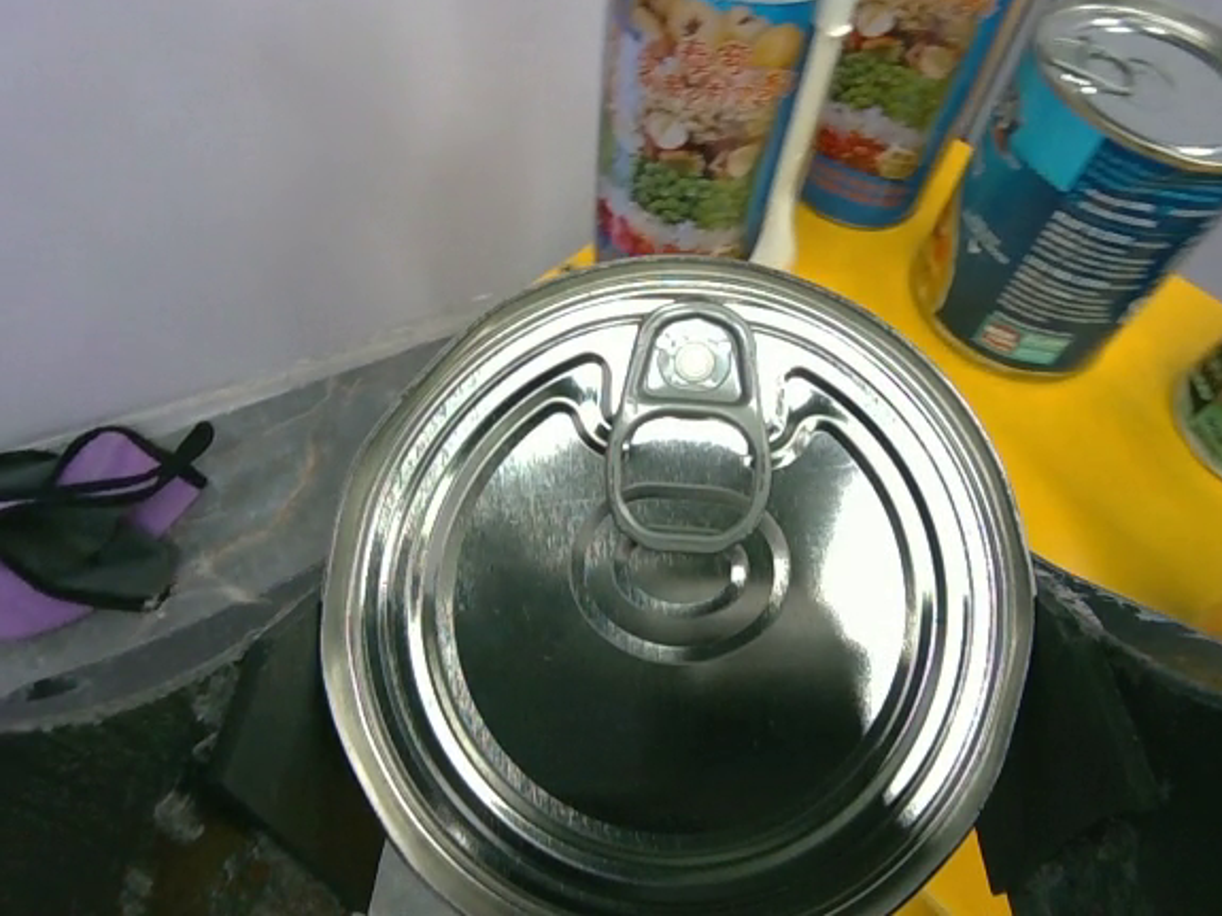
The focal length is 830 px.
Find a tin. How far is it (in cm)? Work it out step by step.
Location: (676, 617)
Opposite edges: (326, 586), (1033, 586)
Size in pixels = 1033 − 326 = 707 px
Physical size ≈ 8.0 cm
Depth = focal length × physical size ÷ size in pixels = 830 × 8.0 ÷ 707 = 9.4 cm
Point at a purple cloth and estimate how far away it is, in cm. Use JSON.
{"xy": [111, 453], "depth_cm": 60.1}
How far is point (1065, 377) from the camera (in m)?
0.32
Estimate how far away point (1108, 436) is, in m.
0.32
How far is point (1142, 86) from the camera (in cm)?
26.0
